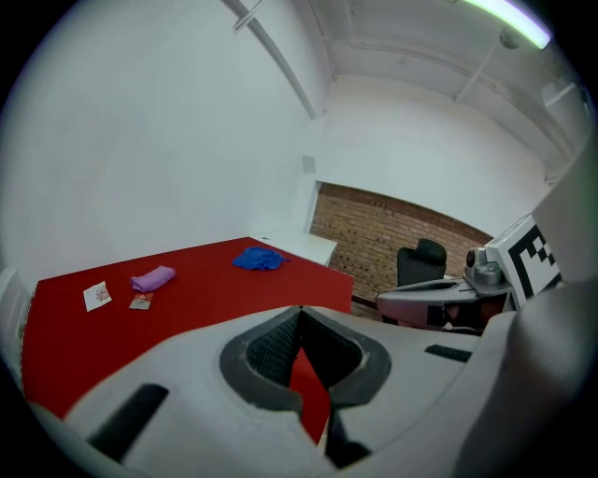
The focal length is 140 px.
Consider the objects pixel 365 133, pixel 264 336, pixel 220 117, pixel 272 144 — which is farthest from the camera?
pixel 365 133

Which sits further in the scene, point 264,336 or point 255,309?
point 255,309

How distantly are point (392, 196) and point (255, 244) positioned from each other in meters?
1.577

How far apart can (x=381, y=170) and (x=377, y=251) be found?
3.344 ft

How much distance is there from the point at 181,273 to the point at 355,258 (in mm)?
1841

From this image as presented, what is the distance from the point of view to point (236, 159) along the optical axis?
2.487 feet

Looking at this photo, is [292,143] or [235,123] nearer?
[235,123]

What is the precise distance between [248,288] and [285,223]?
1183 mm

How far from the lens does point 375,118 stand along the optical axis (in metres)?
1.349

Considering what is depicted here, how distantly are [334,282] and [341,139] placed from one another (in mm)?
1751

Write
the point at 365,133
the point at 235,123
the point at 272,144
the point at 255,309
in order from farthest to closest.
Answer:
1. the point at 365,133
2. the point at 272,144
3. the point at 235,123
4. the point at 255,309

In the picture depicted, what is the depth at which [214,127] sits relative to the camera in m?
0.545

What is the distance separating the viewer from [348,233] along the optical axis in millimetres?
1816

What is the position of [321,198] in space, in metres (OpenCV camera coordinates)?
(0.317, -0.555, 1.890)

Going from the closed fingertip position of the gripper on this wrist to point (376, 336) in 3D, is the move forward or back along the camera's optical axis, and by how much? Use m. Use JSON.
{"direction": "back", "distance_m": 0.054}

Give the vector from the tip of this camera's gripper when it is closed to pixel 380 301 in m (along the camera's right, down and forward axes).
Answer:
(0.085, 0.018, 0.030)

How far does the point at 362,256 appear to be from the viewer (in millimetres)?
1788

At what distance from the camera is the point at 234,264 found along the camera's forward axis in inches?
24.46

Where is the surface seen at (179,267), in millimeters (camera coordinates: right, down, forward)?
(-480, 117, 466)

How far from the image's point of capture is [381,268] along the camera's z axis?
5.604ft

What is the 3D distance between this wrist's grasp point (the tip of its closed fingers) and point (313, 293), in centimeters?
48.3

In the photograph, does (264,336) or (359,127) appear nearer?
(264,336)

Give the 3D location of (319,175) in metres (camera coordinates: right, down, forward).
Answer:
(0.258, -0.802, 1.709)

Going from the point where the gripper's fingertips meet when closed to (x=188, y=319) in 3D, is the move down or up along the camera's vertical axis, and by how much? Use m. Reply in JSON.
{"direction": "down", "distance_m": 0.158}

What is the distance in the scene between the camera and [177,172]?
476 mm

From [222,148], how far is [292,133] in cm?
83.9

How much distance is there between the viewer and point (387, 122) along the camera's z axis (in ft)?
4.288
